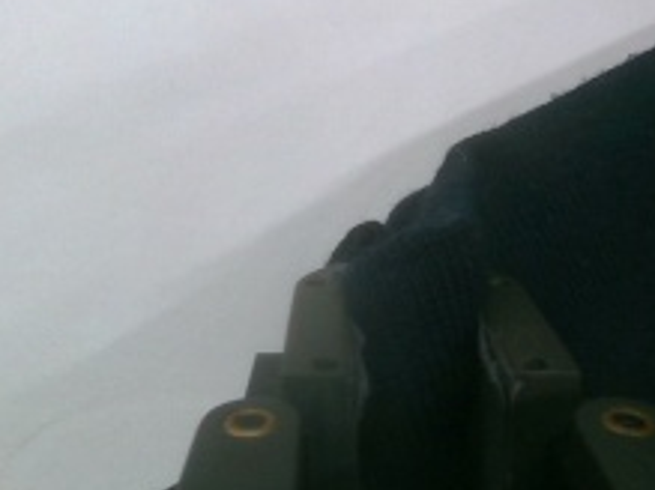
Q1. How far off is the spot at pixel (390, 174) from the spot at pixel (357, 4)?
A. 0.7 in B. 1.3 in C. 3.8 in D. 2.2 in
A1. D.

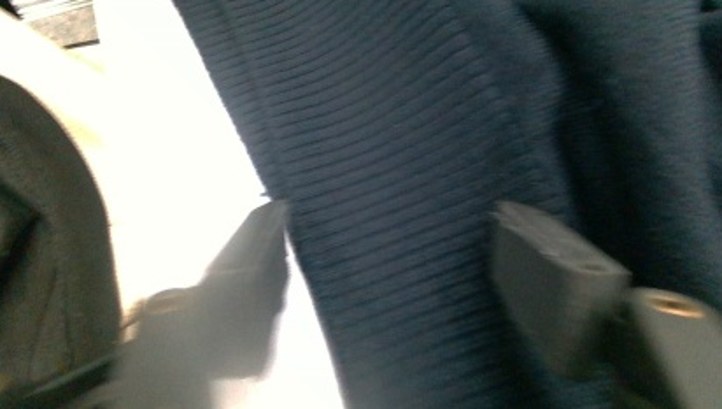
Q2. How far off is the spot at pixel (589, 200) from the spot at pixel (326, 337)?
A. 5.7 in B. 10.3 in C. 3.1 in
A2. C.

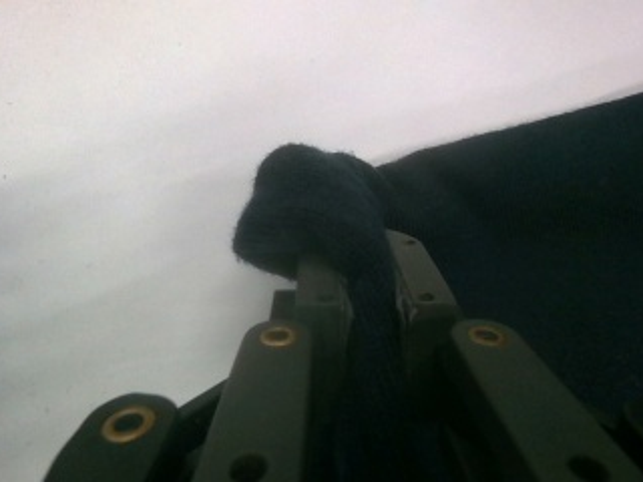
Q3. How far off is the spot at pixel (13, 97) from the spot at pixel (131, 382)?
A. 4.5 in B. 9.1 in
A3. A.

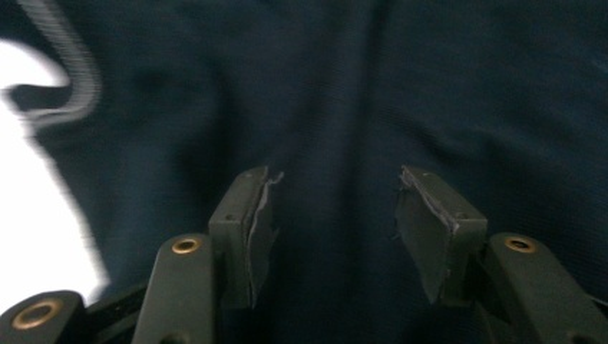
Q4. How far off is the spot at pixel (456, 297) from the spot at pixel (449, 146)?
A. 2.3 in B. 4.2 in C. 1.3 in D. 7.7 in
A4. B.

